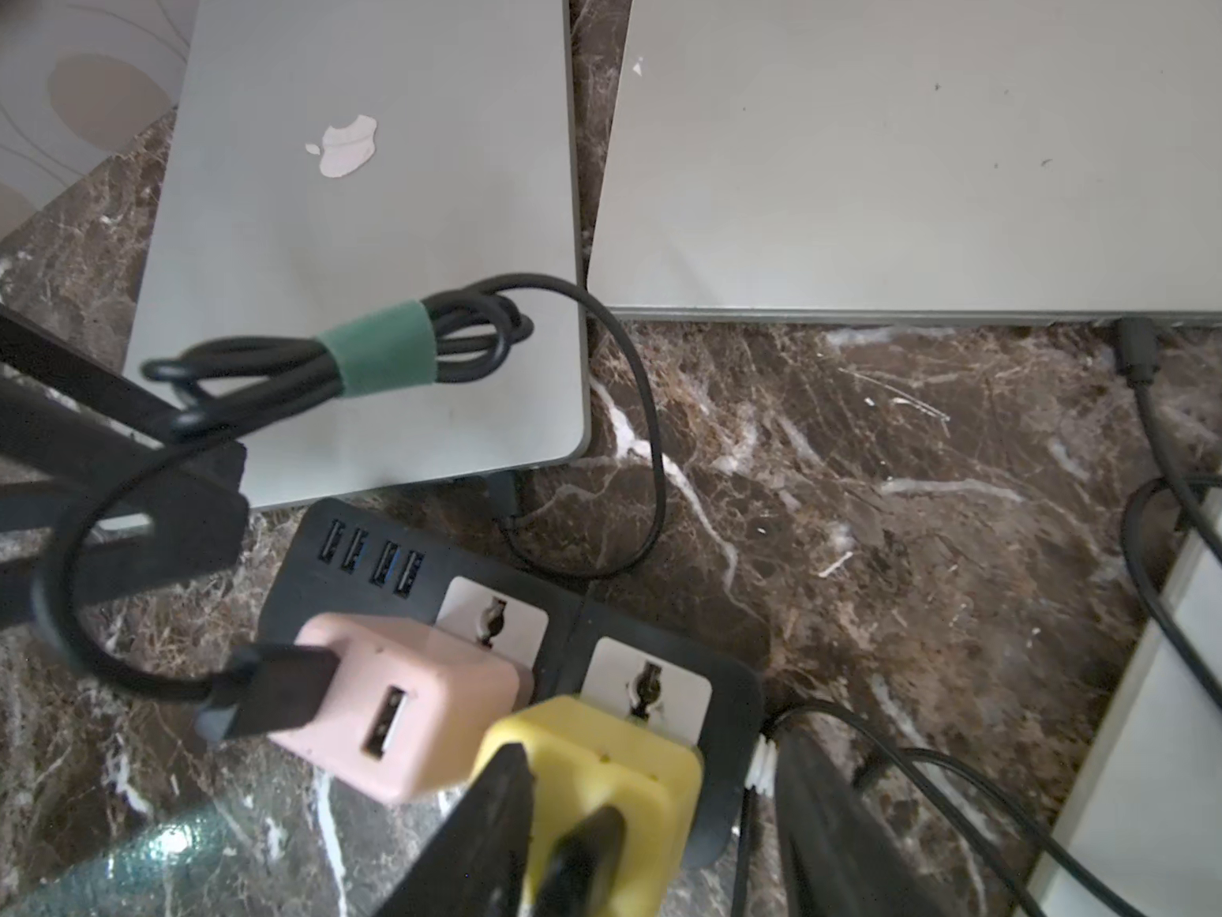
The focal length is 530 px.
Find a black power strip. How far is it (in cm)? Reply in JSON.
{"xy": [357, 565], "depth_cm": 16.8}
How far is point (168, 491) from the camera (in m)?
0.104
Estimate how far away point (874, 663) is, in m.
0.161
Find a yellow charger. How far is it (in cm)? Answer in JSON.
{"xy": [600, 759], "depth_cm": 10.2}
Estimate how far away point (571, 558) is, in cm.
18.7
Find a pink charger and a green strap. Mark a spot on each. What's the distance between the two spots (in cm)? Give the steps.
Pink charger: at (421, 690), depth ~ 10.7 cm
Green strap: at (379, 347), depth ~ 10.2 cm
Offset across the image ~ 6.4 cm
Depth offset = 10.7 - 10.2 = 0.5 cm
Distance = sqrt(offset across the image**2 + depth offset**2) = sqrt(6.4**2 + 0.5**2) = 6.4 cm
